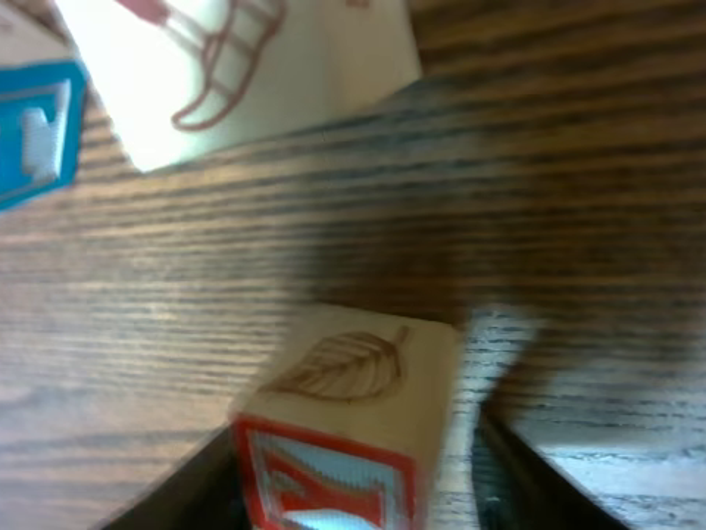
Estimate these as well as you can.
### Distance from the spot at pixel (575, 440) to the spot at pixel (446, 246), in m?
0.046 metres

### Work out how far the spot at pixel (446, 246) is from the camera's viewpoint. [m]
0.081 metres

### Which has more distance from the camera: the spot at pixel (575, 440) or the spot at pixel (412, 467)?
The spot at pixel (575, 440)

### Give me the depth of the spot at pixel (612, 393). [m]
0.083 metres

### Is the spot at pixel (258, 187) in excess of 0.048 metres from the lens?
Yes

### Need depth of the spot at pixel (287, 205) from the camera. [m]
0.089 metres

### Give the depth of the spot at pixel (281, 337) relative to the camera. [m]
0.105 metres

